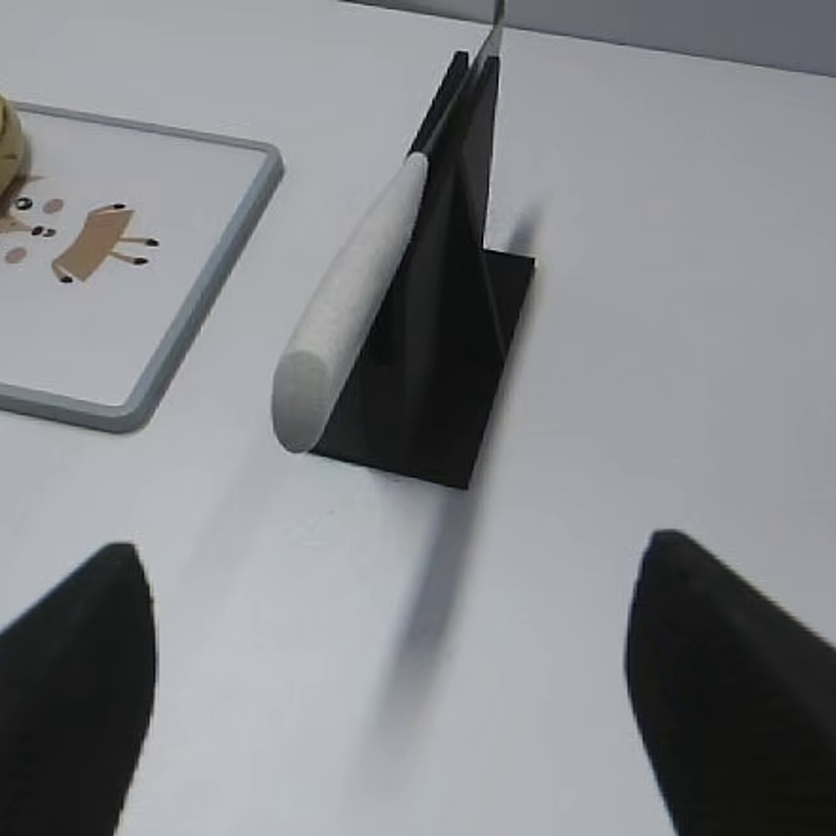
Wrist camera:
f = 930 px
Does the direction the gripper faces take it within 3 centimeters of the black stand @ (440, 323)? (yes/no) No.
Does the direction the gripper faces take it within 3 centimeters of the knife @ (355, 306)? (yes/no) Yes.
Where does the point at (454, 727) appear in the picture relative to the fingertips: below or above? Below.
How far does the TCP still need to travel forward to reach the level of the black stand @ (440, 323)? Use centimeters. Approx. 30.8 centimeters.
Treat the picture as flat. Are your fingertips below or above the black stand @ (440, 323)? Below.
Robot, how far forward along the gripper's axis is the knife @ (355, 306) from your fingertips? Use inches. Approx. 7.1 inches.
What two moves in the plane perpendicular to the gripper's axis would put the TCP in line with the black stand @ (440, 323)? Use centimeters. 2.6 centimeters to the right / 6.3 centimeters down.
